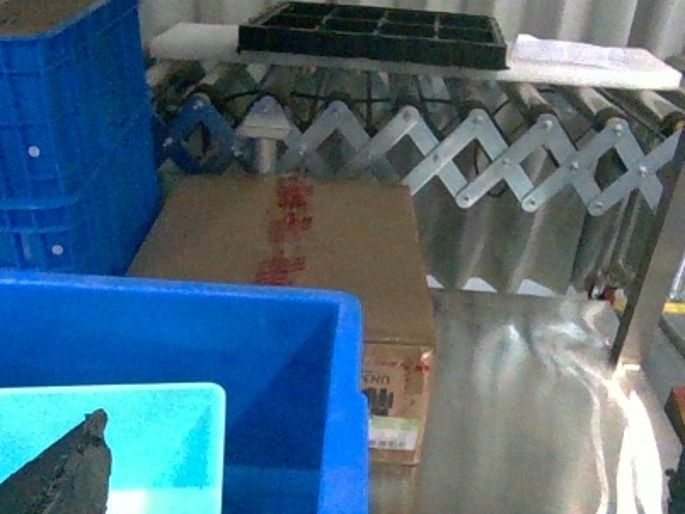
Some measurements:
The spot at pixel (452, 5) farther than the spot at pixel (241, 82) by? Give it in cm. Answer: ~47.6cm
Which object lies further away from the lens, the spot at pixel (280, 5) or the spot at pixel (41, 160)? Answer: The spot at pixel (280, 5)
For the log: distance between the spot at pixel (280, 5) and the spot at pixel (474, 87)? Give it in cm. Answer: ~50.4cm
